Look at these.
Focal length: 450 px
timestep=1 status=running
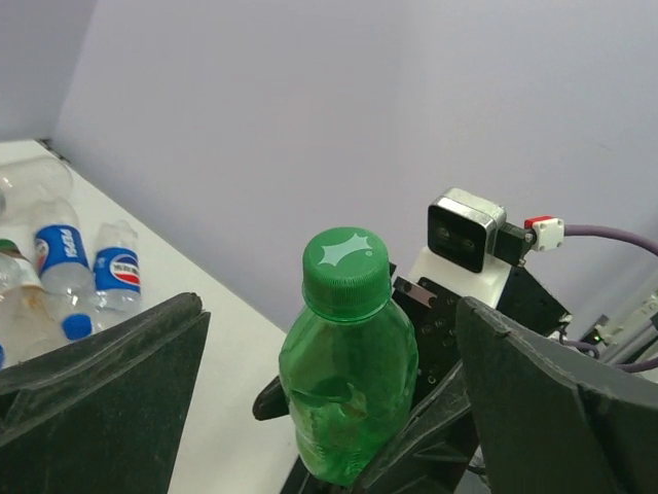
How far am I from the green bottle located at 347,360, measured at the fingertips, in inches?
Around 1.1 inches, I'd say.
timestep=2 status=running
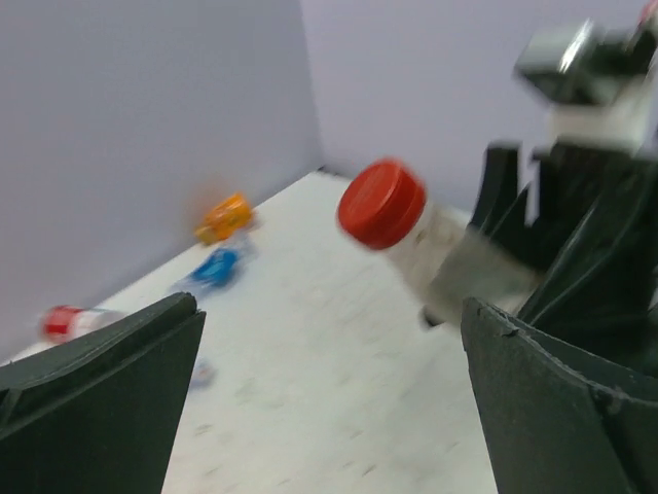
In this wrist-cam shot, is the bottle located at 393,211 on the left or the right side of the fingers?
Should be right.
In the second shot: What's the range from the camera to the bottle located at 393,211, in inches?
7.6 inches, roughly.
